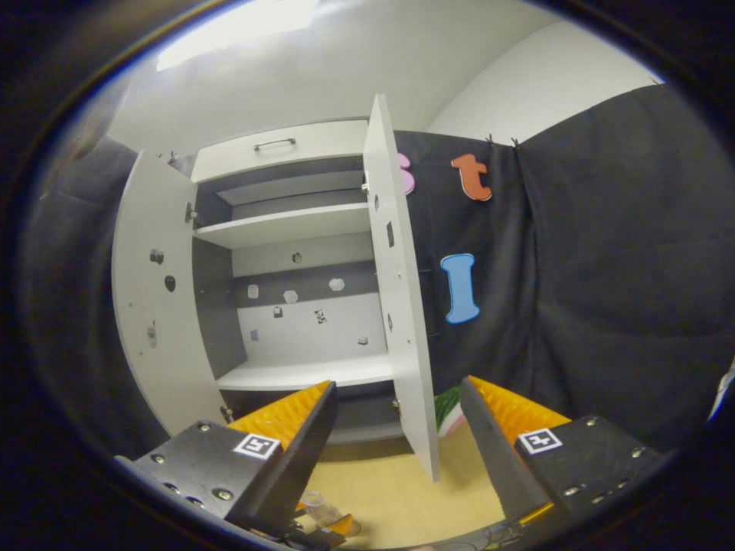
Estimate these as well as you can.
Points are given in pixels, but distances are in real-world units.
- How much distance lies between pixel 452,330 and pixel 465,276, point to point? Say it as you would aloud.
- Twenty-six centimetres.
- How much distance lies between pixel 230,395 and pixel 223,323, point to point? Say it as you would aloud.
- Twenty-five centimetres.
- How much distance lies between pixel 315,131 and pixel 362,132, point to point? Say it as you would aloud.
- Thirteen centimetres.
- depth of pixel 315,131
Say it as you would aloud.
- Fifty-six centimetres.
